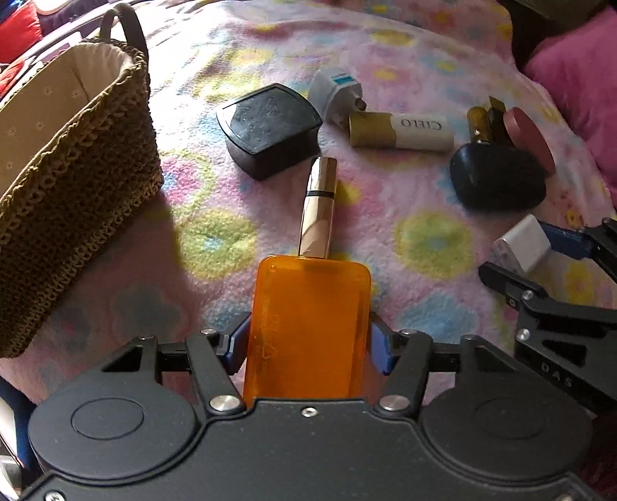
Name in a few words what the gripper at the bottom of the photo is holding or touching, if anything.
A flat, translucent orange object
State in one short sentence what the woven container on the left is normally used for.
It is used for storing or carrying small items.
Which lies at the greater depth: the spot at pixel (275, 39) or the spot at pixel (406, 339)?
The spot at pixel (275, 39)
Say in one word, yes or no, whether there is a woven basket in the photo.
Yes
The floral blanket at (386, 58) is less than 50 cm from camera, true? Yes or no?
Yes
Checking: how far is the spot at pixel (311, 129) from my camera right now? Report lengths in centimetres. A rough figure will do.
17 cm
For the spot at pixel (430, 274) and the spot at pixel (163, 165), whose distance to the camera is larger?
The spot at pixel (163, 165)
